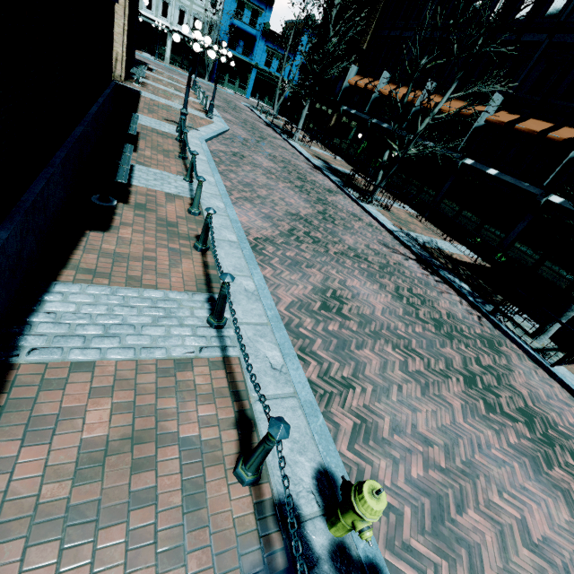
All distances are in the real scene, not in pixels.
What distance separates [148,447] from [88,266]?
9.23ft

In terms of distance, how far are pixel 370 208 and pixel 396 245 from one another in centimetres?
358

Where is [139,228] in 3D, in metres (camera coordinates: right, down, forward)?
(-2.78, -1.11, 5.41)

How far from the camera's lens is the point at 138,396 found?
3002 millimetres

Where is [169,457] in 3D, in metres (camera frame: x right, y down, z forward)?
(-1.09, 1.60, 2.68)

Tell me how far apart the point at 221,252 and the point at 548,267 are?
1483 cm

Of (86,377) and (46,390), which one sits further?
(86,377)

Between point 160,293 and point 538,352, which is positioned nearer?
point 160,293

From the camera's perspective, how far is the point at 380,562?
2.62 metres

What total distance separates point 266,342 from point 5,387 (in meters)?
2.82

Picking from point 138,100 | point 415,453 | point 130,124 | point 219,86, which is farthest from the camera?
point 219,86

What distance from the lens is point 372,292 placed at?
7.25 metres

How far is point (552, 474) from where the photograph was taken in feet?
15.0

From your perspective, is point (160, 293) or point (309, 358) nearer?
point (160, 293)

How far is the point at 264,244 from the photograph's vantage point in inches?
280

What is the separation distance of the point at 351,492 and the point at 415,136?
1470 cm

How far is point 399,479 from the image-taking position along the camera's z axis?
11.5 feet

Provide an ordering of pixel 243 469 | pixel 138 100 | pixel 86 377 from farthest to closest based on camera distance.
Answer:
pixel 138 100 > pixel 86 377 > pixel 243 469

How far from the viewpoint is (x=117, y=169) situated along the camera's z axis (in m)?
5.71

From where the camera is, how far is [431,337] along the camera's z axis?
6.59 metres

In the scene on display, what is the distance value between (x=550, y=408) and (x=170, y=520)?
759 centimetres

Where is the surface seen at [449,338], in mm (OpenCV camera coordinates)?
(3906, 1237, 6887)

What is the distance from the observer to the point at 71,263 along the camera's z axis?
411 centimetres
